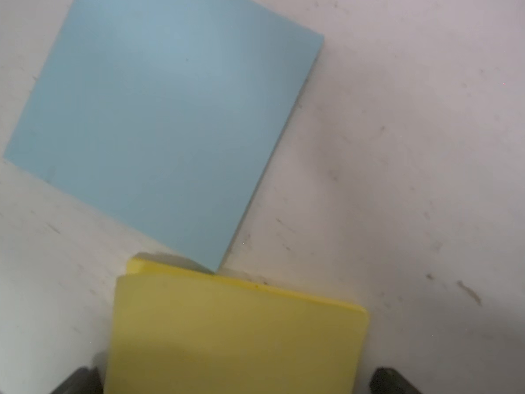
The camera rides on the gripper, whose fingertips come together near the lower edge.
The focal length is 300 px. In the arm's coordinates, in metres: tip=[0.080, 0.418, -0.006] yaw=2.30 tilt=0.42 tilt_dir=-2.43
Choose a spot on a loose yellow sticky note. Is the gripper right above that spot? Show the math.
Loose yellow sticky note: pixel (237, 329)
Going straight down, the gripper lands at: (229, 385)
Error right in the picture ~ 0.002 m
Error up in the picture ~ 0.021 m
Picture right, in the arm's axes = (cos(yaw), sin(yaw)) = (cos(2.30), sin(2.30)) = (-0.666, 0.746)
Picture up, in the arm's axes = (-sin(yaw), cos(yaw)) = (-0.746, -0.666)
Move = error right * picture right + error up * picture up = 0.002 * (-0.666, 0.746) + 0.021 * (-0.746, -0.666) = (-0.017, -0.012) m
Goal = tip + move = (0.080, 0.418) + (-0.017, -0.012) = (0.063, 0.406) m
Distance to move = sqrt((-0.017)**2 + (-0.012)**2) = 0.021 m
Lined up (within 0.02 m)? 0.021 >= 0.02, so no
